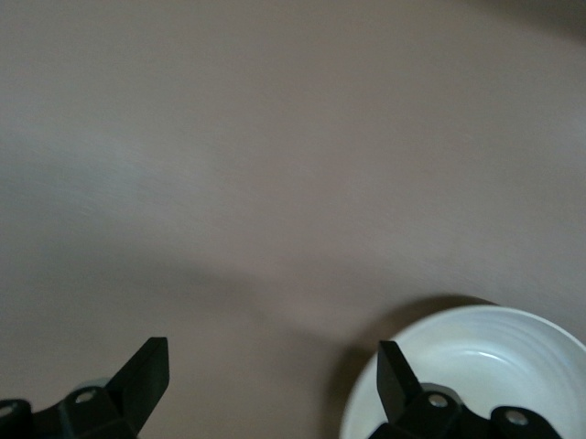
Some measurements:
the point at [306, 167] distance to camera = 27 cm
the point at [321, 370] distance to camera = 27 cm
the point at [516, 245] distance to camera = 27 cm
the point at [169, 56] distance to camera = 27 cm
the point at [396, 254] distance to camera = 27 cm
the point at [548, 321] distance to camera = 25 cm
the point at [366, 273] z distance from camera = 27 cm
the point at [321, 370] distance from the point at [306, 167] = 15 cm
